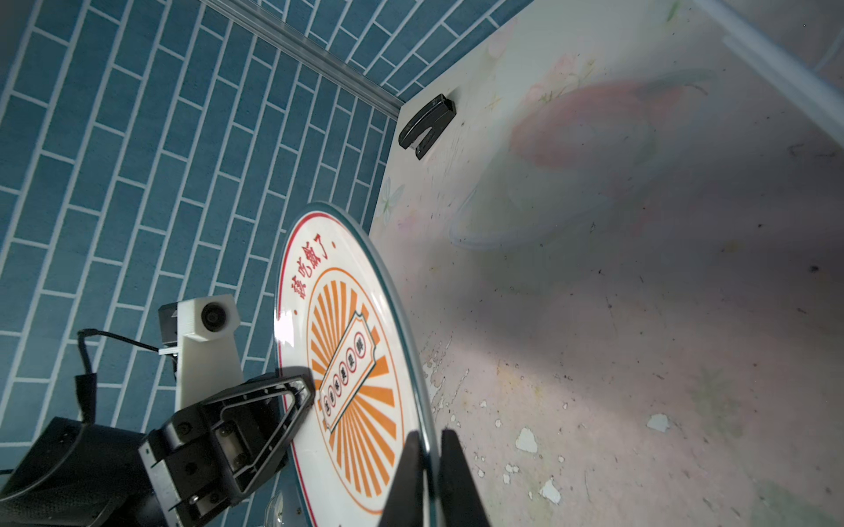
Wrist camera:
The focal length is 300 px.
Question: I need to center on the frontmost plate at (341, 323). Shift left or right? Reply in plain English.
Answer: The answer is left.

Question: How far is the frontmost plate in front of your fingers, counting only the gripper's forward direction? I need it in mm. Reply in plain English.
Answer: Approximately 68 millimeters.

